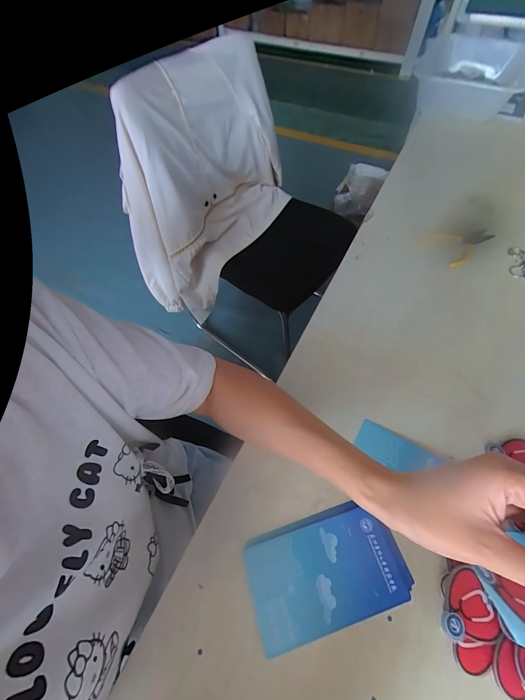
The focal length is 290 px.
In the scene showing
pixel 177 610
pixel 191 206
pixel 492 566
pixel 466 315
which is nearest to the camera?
pixel 492 566

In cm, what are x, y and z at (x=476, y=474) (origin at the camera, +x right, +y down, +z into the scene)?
(12.9, 7.5, 17.7)

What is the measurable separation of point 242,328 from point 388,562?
1.236 metres

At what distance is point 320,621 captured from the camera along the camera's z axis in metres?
0.255

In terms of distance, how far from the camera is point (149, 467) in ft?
0.983

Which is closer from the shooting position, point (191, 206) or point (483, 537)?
point (483, 537)

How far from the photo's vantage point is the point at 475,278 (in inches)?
18.26

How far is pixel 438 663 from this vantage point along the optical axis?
244mm

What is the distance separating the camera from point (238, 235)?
0.917 metres

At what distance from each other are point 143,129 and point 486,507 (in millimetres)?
911

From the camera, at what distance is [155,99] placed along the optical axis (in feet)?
2.207

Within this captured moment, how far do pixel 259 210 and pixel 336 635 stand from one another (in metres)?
0.997

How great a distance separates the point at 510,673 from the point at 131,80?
1036mm

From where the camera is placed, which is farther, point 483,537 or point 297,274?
point 297,274

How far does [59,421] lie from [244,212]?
869mm

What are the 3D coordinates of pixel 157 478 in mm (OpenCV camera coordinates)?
(-108, 133, 301)

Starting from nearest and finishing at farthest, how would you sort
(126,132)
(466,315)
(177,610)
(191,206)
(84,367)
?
(84,367) < (177,610) < (466,315) < (126,132) < (191,206)

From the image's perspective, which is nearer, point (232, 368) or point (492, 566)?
point (492, 566)

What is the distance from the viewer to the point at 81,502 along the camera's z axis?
235 millimetres

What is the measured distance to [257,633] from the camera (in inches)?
9.92

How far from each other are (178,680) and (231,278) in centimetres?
79.3

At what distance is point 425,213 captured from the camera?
2.916ft

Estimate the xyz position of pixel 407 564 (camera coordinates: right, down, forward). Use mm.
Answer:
(138, 204, 277)
